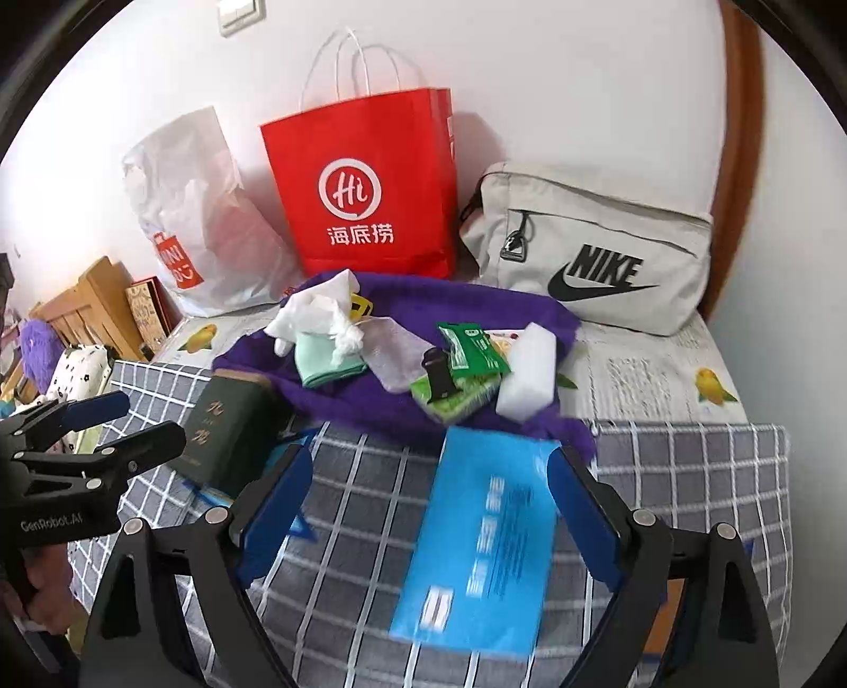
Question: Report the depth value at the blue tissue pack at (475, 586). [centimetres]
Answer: approx. 15.6 cm

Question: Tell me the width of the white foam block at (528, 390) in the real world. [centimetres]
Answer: approx. 4.1 cm

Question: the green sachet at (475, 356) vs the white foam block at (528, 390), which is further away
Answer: the green sachet

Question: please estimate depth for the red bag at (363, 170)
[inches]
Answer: approx. 13.2 in

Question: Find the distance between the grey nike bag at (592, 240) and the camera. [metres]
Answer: approx. 0.328 m

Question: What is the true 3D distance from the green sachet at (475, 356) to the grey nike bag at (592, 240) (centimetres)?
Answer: approx. 20.2 cm

